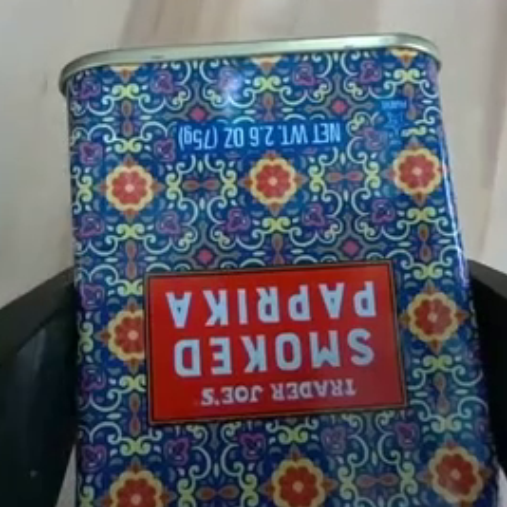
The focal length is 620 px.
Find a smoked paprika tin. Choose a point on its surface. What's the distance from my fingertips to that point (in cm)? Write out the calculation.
Where the fingertips would meet: pixel (287, 299), depth ≈ 10.9 cm
Smoked paprika tin: pixel (281, 403), depth ≈ 8.6 cm
Forward = object depth − fingertip depth = 8.6 − 10.9 = -2.3 cm
Right of the fingertips ≈ -0.3 cm
Down from the fingertips ≈ 1.1 cm
Straight-line distance = √(forward² + right² + down²) = √((-2.3)² + (-0.3)² + 1.1²) = 2.6 cm
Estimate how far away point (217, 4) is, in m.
0.200
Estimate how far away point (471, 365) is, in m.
0.088
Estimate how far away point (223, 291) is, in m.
0.089
